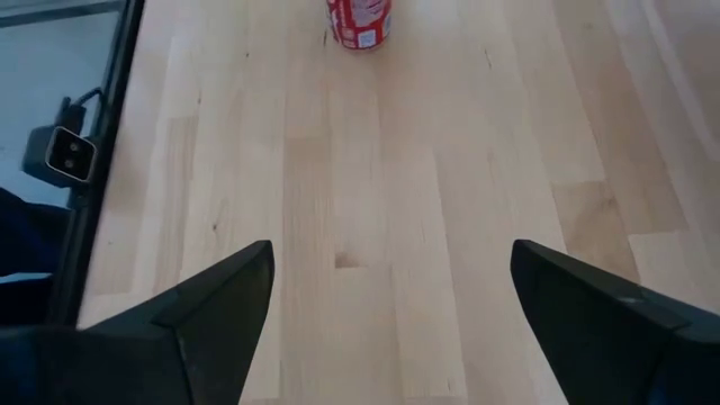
Along the gripper's pointing direction, the red can at [358, 17] lies ahead of the fingertips by 11 inches.
To bring the tool in line with the red can at [358, 17], nudge it left.
